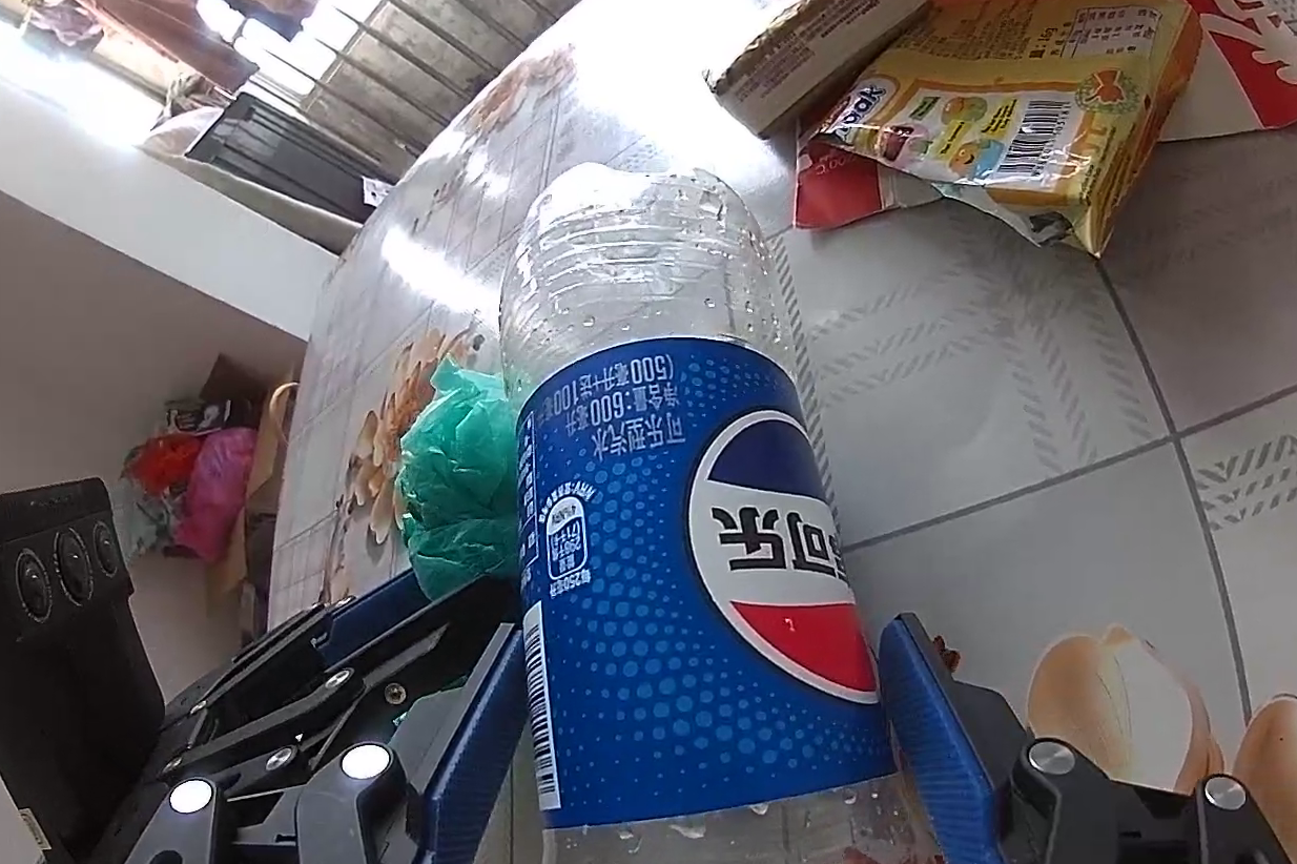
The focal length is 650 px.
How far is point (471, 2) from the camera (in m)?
1.760
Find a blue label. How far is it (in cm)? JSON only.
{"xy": [698, 658], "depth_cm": 9.1}
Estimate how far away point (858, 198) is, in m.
0.177
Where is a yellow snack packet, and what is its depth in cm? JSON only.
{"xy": [1031, 107], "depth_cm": 12.1}
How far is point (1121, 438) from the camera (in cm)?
12.0
